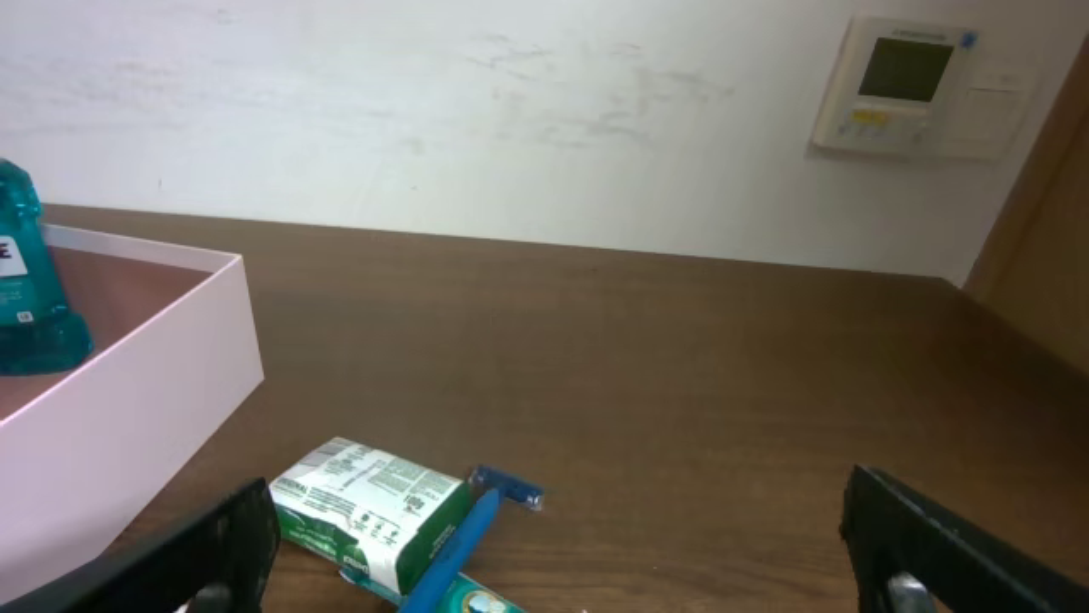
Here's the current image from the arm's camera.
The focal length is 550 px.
To reach the bottle, which vertical direction in the picture must the green-and-white box at (371, 509) travel? up
To get to the green-and-white box at (371, 509) in this view, which way must the bottle slide, left or right? right
Quick check: is the green-and-white box at (371, 509) too wide for fingers that open to 2.6 centimeters? Yep.
